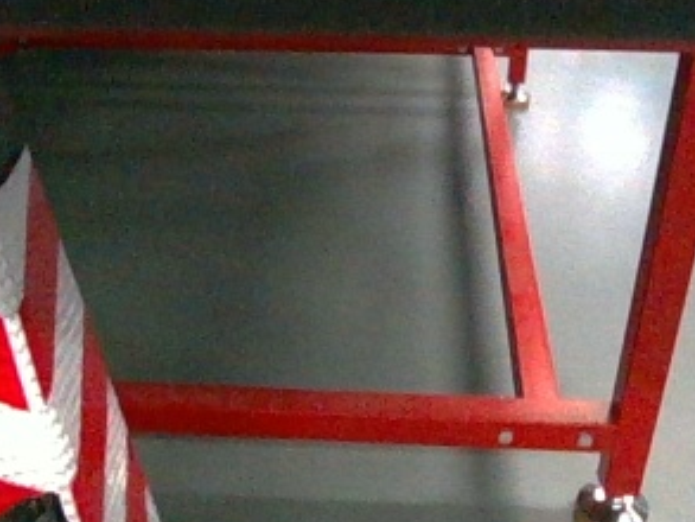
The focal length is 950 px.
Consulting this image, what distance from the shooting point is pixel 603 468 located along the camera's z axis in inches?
38.34

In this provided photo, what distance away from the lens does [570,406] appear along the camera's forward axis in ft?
3.142

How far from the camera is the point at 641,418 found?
0.923 meters

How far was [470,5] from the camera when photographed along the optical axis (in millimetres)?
175

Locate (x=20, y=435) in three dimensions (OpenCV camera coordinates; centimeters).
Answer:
(-20.8, 11.1, 60.2)

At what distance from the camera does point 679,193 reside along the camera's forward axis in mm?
813

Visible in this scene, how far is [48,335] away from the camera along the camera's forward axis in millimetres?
621

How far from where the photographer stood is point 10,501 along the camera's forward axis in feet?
2.023

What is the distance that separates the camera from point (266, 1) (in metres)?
0.177

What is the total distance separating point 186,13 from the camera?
0.179 m
